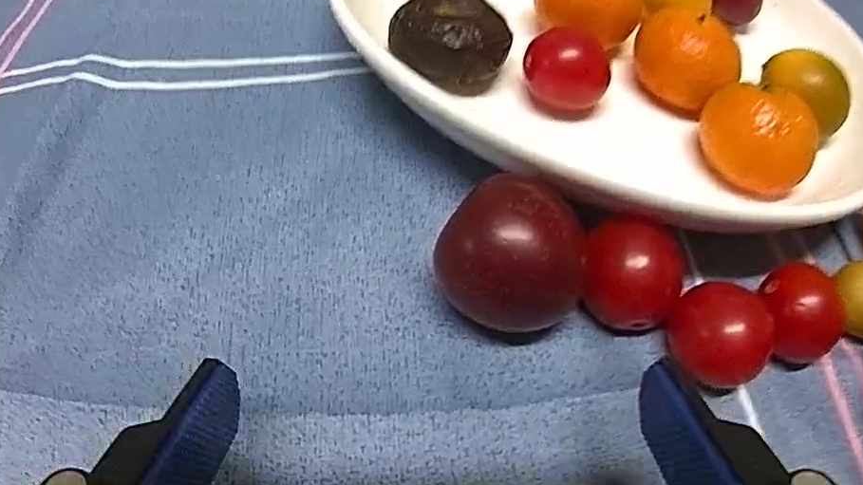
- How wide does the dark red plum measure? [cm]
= 3.7
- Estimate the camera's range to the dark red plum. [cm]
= 13.4
